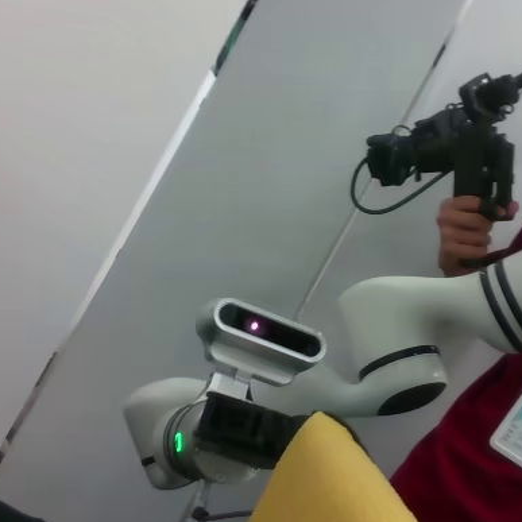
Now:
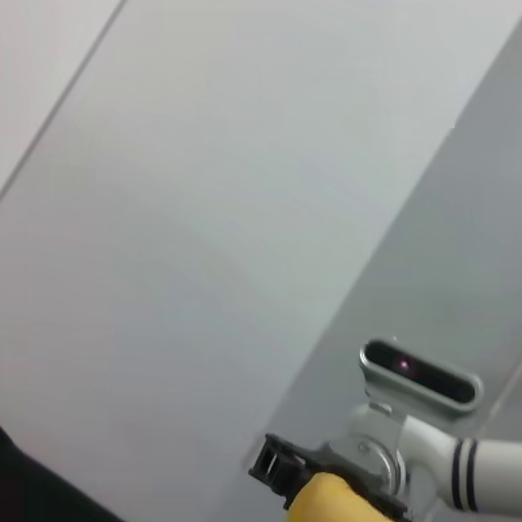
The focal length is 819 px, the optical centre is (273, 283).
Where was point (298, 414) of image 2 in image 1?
[113, 326]
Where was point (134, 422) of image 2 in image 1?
out of view
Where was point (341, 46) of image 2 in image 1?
out of view
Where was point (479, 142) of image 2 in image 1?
[281, 39]
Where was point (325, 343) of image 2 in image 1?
[137, 252]
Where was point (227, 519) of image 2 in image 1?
[46, 436]
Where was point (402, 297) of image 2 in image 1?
[212, 201]
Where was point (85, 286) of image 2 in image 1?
out of view
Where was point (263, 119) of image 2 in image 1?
[32, 15]
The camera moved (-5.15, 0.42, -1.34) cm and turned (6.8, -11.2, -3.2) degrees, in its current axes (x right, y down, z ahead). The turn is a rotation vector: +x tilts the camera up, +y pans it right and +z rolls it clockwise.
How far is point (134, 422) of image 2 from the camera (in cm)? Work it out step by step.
In image 1: out of view, so can't triangulate
Depth ≈ 92.3 cm
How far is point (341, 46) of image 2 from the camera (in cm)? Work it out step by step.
In image 1: out of view, so can't triangulate
Depth ≈ 93.7 cm
